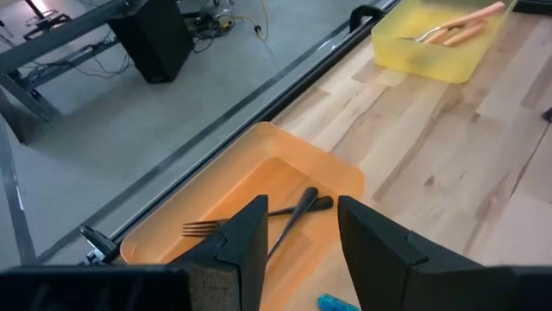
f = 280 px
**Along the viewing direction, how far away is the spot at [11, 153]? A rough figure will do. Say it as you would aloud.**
two hundred twenty-seven centimetres

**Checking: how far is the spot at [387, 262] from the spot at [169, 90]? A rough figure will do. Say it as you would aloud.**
two hundred fifty-four centimetres

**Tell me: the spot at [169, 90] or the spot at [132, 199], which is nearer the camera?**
the spot at [132, 199]

